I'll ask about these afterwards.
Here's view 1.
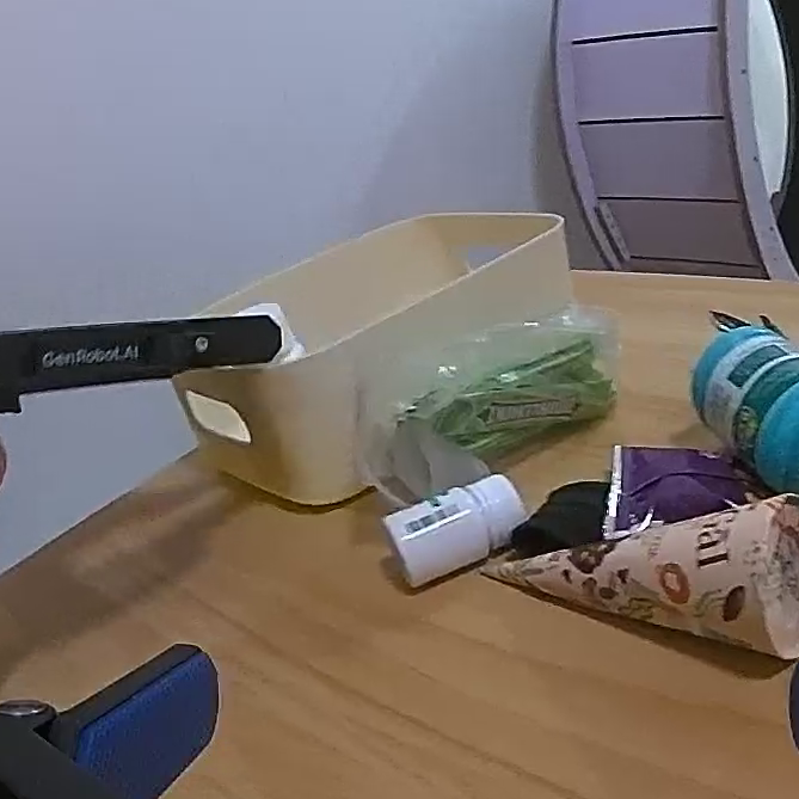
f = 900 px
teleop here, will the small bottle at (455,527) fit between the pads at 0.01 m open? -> Nope.
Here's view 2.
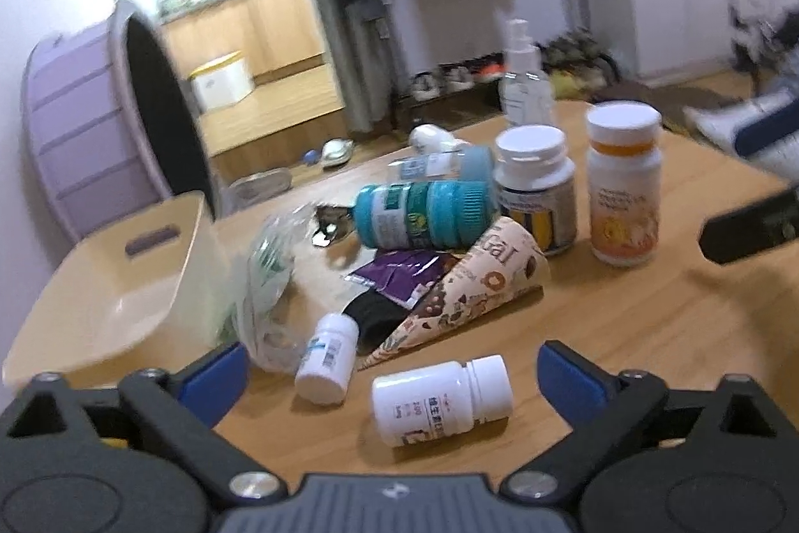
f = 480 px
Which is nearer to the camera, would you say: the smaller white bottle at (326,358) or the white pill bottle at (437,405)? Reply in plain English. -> The white pill bottle, I think.
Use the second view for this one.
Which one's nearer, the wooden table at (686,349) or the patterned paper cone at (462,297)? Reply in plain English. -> The wooden table is the nearer one.
